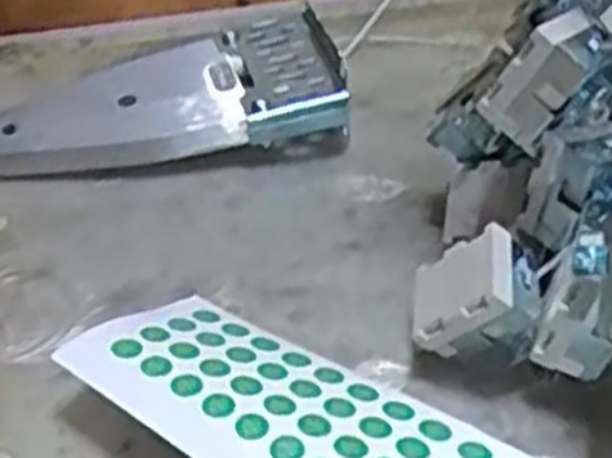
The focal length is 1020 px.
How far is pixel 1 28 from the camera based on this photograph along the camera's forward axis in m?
0.533

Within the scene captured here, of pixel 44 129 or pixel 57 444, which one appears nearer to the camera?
pixel 57 444

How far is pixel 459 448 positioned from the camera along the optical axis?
0.304 m

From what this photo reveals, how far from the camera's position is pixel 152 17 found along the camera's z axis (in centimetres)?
54.1

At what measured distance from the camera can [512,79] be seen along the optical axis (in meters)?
0.333

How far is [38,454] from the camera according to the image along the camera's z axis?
31.7 cm

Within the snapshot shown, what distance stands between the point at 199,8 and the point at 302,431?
309 millimetres

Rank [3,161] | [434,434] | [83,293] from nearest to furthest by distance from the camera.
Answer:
1. [434,434]
2. [83,293]
3. [3,161]

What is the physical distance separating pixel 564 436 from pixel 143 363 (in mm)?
133

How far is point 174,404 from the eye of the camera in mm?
304

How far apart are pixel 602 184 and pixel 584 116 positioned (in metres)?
0.022

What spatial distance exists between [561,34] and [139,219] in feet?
0.579

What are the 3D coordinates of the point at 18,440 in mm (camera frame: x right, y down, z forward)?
(-92, 68, 320)

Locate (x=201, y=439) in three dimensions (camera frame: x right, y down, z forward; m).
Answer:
(-0.030, 0.061, 0.293)

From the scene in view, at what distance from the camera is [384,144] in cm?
45.0

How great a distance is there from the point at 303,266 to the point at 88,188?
103mm

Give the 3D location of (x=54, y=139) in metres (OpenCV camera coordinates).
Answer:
(-0.107, -0.038, 0.431)

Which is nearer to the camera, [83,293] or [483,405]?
[483,405]

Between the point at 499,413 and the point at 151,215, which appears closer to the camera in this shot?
the point at 499,413

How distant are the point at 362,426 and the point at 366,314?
0.217 feet

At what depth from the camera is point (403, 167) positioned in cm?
43.2

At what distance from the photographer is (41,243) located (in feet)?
1.288

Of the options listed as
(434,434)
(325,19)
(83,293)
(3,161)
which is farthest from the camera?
(325,19)
